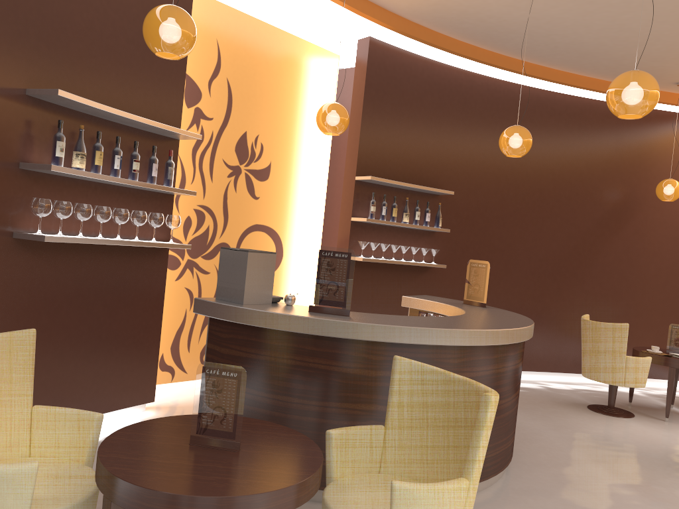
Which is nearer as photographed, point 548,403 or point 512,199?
point 548,403

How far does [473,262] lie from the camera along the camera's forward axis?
17.6ft

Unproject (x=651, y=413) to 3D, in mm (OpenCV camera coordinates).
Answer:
(3472, 1775, 6543)

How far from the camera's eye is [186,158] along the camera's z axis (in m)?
5.71

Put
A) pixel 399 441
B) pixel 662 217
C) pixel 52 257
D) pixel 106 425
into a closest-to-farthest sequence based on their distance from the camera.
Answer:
pixel 399 441 → pixel 52 257 → pixel 106 425 → pixel 662 217

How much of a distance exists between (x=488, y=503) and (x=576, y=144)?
5.57 meters

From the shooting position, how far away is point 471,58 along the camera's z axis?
22.7 ft

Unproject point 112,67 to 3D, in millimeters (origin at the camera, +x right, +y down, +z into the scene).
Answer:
(-1599, -1314, 4140)

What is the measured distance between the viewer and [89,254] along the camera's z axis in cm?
413

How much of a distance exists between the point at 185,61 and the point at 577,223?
555 cm

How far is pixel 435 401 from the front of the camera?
279 cm

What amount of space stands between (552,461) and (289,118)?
14.3 feet

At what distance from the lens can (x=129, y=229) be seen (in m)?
4.42

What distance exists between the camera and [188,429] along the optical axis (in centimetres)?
254

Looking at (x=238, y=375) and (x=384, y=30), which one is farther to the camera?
(x=384, y=30)

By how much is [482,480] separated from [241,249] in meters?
2.16

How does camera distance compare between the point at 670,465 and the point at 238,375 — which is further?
the point at 670,465

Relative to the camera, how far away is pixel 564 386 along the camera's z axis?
7.53 m

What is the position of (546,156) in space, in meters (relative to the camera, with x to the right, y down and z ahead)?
(2.71, -1.28, 7.71)

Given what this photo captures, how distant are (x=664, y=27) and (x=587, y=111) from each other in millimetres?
2039

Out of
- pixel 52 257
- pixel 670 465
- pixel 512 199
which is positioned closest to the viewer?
pixel 52 257

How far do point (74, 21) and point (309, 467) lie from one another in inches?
127

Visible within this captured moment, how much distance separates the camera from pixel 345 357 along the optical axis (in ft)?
11.3
